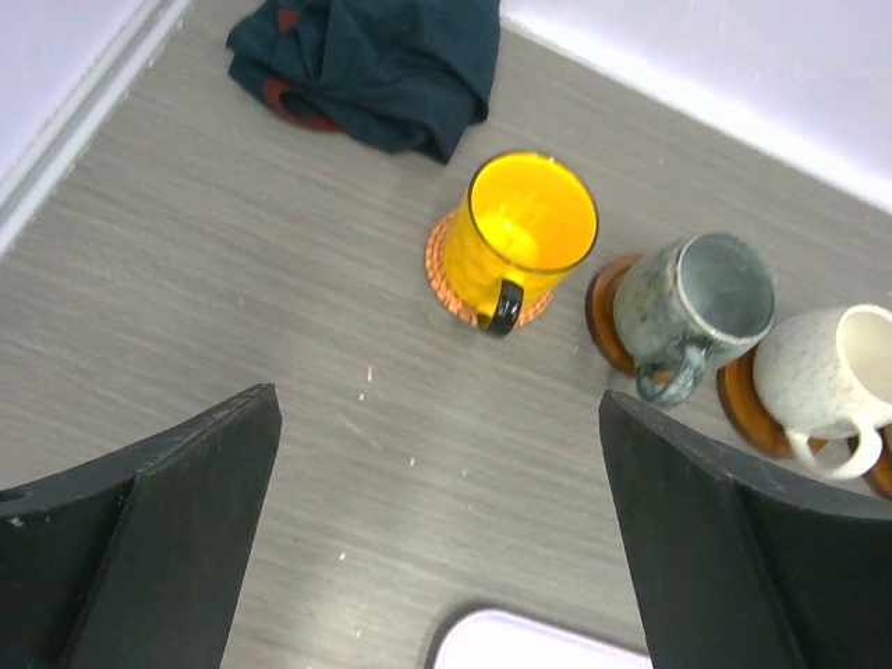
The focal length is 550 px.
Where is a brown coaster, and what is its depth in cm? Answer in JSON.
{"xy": [466, 312], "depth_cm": 40.6}
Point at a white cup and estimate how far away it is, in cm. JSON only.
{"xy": [823, 372], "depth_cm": 37.1}
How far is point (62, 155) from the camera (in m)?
0.373
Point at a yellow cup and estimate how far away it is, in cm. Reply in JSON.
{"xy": [524, 229], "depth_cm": 42.0}
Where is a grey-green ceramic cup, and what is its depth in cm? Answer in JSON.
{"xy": [719, 279], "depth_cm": 38.5}
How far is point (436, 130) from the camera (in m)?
0.412
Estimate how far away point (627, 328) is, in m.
0.389
